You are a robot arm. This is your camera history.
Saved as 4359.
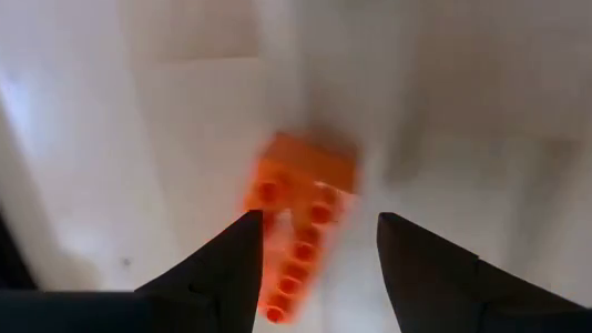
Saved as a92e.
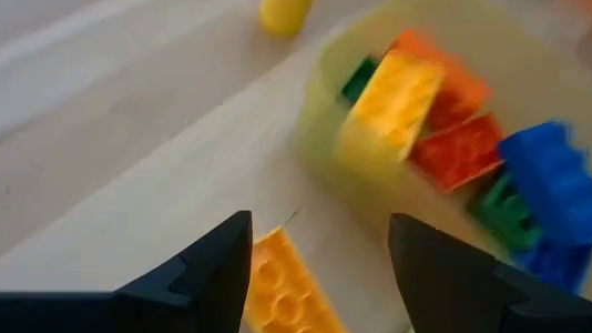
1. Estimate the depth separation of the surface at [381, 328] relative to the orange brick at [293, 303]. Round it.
3 centimetres
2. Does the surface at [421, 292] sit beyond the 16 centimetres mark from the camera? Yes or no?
No
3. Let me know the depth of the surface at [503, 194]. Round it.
21 centimetres
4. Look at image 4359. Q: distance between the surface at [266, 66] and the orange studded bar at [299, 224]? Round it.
5 centimetres
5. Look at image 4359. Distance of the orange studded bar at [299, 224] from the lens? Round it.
12 centimetres
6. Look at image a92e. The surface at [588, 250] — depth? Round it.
21 centimetres
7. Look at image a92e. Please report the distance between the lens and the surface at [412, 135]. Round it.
17 centimetres
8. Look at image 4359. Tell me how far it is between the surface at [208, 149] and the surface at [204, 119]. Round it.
1 centimetre
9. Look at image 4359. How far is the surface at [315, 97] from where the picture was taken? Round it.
11 centimetres
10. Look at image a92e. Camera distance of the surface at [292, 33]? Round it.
23 centimetres
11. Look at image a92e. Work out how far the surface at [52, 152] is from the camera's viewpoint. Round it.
17 centimetres
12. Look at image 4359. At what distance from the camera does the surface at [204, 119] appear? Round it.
13 centimetres
